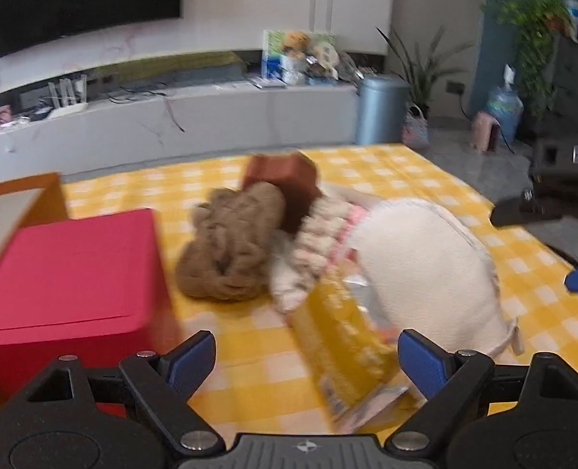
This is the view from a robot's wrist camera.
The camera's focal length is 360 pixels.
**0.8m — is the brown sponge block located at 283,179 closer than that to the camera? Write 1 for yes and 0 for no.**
1

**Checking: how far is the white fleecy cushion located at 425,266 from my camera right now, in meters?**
Approximately 0.25m

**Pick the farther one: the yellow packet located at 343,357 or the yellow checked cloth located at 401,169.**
The yellow checked cloth

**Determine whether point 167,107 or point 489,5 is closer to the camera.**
Point 167,107

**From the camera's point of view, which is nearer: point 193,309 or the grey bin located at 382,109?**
Point 193,309

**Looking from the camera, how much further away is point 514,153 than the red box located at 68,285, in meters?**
Approximately 1.92m

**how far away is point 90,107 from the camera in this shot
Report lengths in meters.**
Approximately 1.46m

